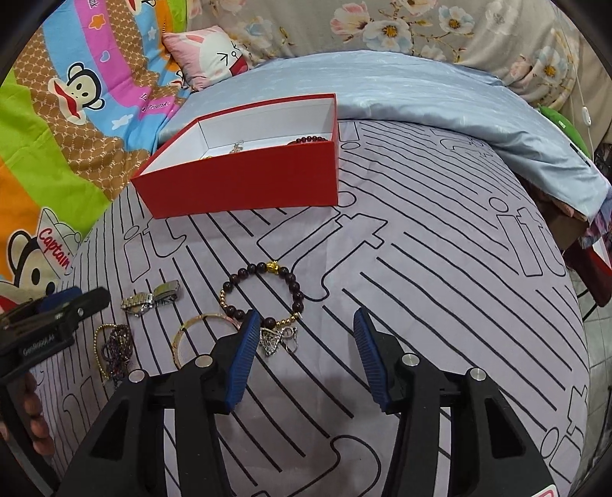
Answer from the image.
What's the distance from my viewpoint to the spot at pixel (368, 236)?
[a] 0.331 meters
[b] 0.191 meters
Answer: [b] 0.191 meters
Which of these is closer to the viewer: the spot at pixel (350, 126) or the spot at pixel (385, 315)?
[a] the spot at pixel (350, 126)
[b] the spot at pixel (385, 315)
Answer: [b] the spot at pixel (385, 315)
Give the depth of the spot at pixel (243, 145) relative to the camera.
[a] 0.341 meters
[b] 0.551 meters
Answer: [a] 0.341 meters
